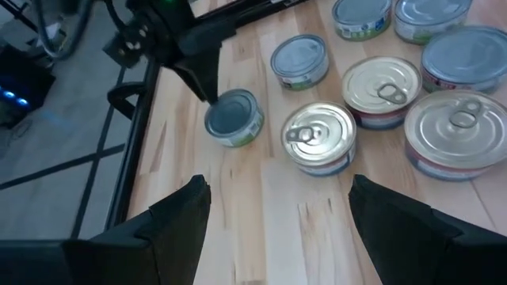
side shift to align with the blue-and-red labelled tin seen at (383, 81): right: 13.7 cm
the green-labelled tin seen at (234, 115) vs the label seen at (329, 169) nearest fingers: the label
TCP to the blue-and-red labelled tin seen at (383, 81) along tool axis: 20.8 cm
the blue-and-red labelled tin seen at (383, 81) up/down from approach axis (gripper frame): up: 2.3 cm
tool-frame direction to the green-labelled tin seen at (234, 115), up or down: down
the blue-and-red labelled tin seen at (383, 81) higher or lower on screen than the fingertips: higher
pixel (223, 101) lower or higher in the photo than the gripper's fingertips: higher
